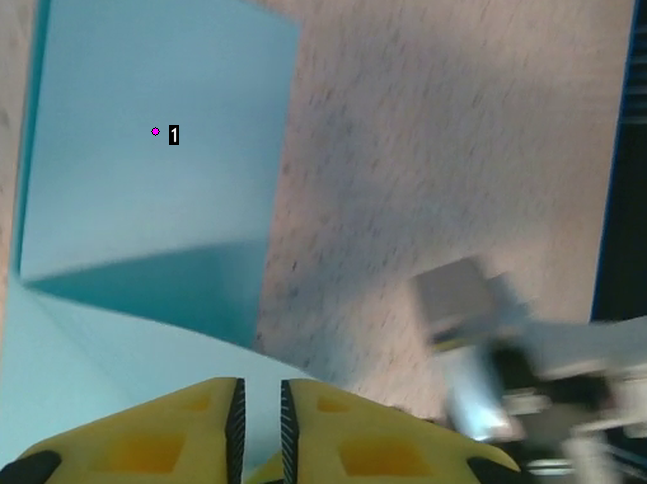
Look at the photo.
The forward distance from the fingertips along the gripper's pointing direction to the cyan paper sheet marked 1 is 3.4 inches.
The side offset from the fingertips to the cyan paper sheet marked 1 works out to 1.4 inches to the left.
